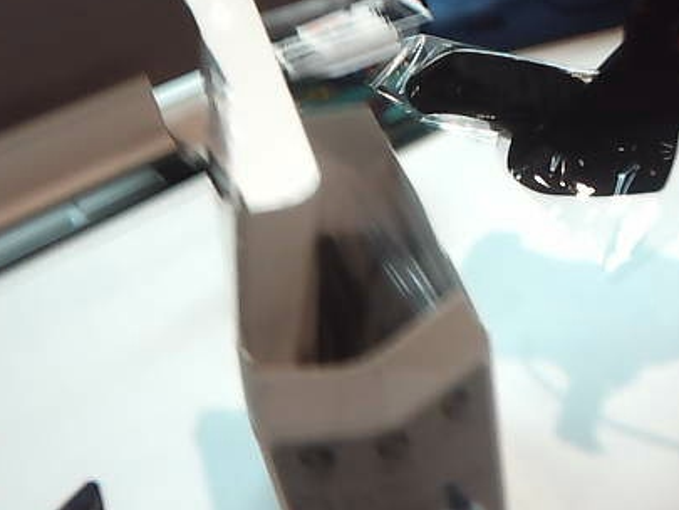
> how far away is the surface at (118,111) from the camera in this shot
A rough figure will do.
Measured from the camera, the surface at (118,111) is 67 centimeters away.
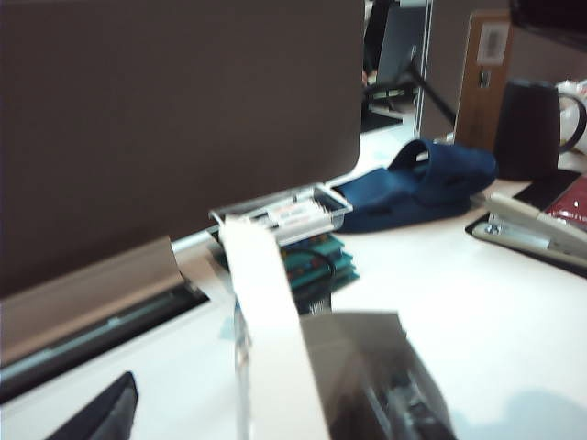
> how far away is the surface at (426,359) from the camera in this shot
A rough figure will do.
Measured from the camera, the surface at (426,359) is 44 centimeters away.
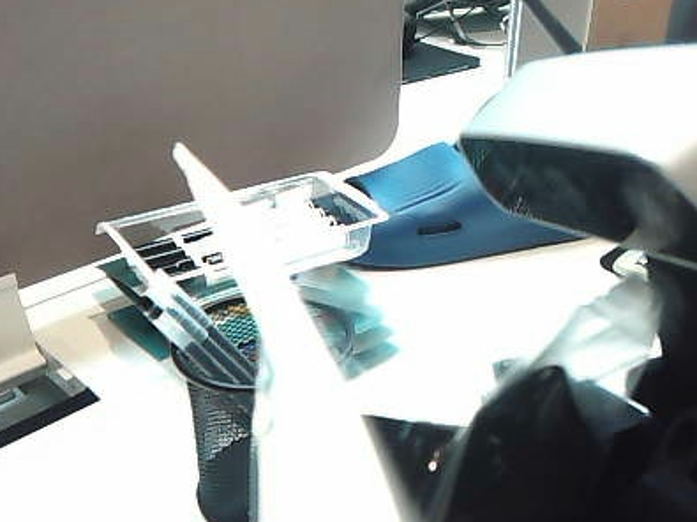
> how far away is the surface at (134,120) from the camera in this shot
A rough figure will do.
Measured from the camera, the surface at (134,120) is 61 centimeters away.
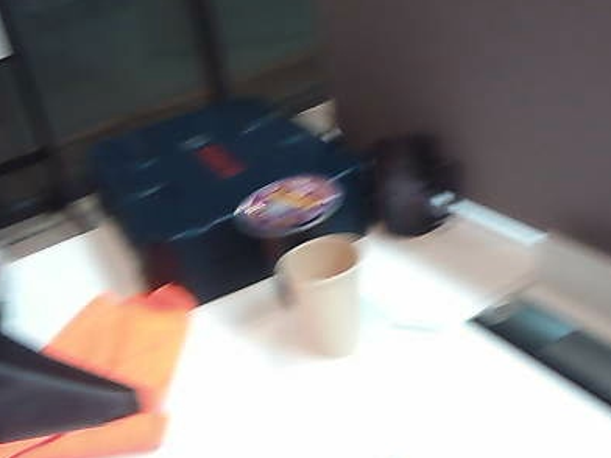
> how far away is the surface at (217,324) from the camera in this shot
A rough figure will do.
Measured from the camera, the surface at (217,324) is 74 centimeters away.
